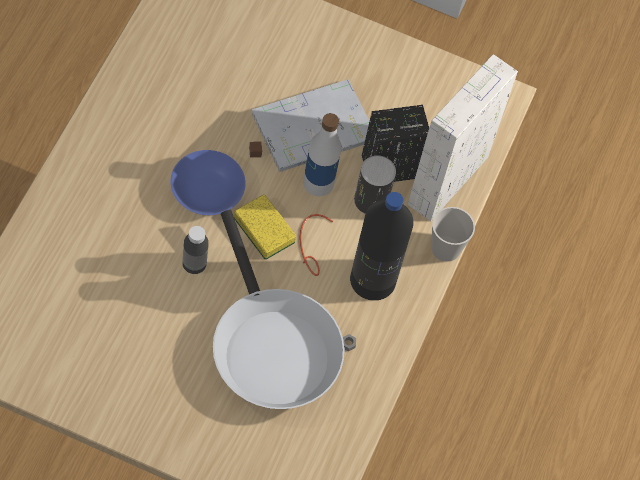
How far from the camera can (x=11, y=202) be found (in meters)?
4.566

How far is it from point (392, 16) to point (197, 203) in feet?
4.860

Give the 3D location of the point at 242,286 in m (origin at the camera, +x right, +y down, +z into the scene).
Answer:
(-0.145, 0.087, 3.539)

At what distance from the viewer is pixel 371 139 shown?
359.2cm

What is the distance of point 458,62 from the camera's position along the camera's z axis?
3825mm

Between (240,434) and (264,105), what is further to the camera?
(264,105)

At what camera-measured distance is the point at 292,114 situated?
371.1 cm

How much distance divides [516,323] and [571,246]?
0.862ft

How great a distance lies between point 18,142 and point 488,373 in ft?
4.193

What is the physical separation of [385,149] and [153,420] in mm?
669

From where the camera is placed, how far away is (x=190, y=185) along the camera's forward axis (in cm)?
362.5

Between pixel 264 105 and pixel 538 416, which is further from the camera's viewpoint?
pixel 538 416

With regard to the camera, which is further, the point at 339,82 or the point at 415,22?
the point at 415,22

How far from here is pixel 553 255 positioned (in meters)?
4.644

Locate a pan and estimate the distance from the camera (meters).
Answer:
(275, 341), 3.488 meters

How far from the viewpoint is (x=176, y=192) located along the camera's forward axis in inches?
141.38

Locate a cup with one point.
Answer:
(451, 232)

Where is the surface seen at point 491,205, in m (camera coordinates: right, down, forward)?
(0.425, -0.086, 4.693)

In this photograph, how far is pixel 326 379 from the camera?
3.447 metres
